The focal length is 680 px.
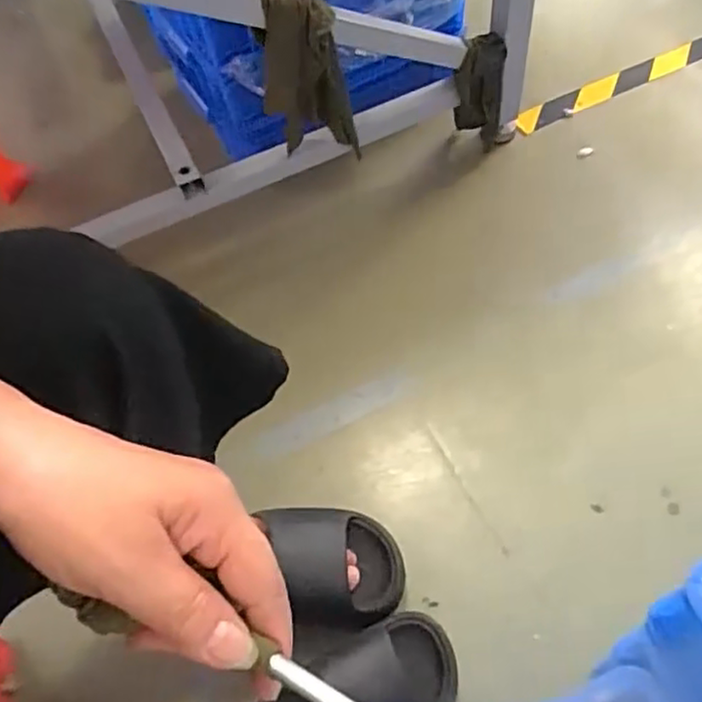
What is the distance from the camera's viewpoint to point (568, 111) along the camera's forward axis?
1.041m

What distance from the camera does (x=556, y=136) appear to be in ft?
3.336

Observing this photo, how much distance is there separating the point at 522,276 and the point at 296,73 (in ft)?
1.289

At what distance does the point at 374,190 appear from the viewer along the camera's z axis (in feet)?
3.285

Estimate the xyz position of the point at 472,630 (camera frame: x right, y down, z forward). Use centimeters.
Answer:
(12.2, 27.3, 68.7)

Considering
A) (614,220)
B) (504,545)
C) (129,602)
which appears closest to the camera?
(129,602)

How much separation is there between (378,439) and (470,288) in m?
0.246

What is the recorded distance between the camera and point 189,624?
25.6cm

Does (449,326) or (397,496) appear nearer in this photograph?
(397,496)

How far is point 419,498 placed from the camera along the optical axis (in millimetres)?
765

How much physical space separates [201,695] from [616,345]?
612 millimetres

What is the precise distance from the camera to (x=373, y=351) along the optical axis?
0.867 m

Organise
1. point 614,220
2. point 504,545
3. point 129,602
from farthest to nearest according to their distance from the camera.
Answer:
point 614,220, point 504,545, point 129,602

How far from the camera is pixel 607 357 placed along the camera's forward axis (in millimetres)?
836

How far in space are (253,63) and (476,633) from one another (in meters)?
0.682

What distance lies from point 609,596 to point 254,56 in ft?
2.335

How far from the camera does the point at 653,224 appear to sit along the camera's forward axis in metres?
0.929

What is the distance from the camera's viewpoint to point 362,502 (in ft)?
2.505

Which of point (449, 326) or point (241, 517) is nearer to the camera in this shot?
point (241, 517)

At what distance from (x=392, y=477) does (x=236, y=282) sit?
1.137 ft

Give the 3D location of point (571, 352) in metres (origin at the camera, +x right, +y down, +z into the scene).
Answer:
(0.280, -0.001, 0.847)

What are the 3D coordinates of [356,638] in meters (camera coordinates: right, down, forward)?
(0.007, 0.259, 0.639)
